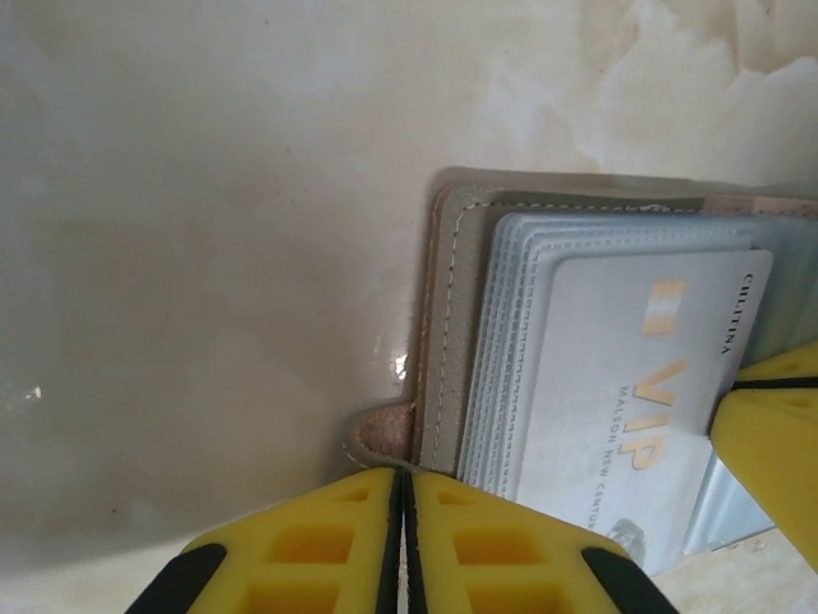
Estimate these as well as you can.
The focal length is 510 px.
In the wrist view, the vertical jog that puts the tool tip in line with the white VIP credit card seen at column 626, row 371 is 0.7 inches up.
The left-right offset of the white VIP credit card seen at column 626, row 371 with respect to the end effector is 1.8 inches right.
The distance from the camera to the holder seen at column 502, row 346 is 3.5 inches.
